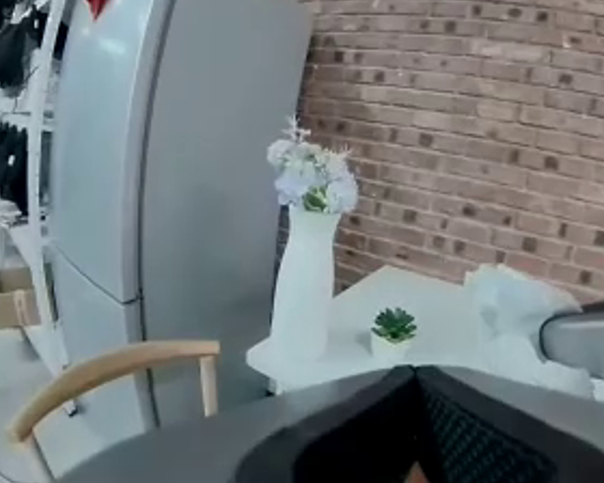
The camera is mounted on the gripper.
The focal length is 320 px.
From where the picture was taken, the wad at x=510, y=300 is about 12.8 cm away.
The photo places the spot at x=555, y=257 at a depth of 70.7 cm.
Along the camera's viewing axis, the spot at x=361, y=31 is 94.1 cm out.
From the viewpoint of this photo, the spot at x=216, y=130 is 83.1 cm away.
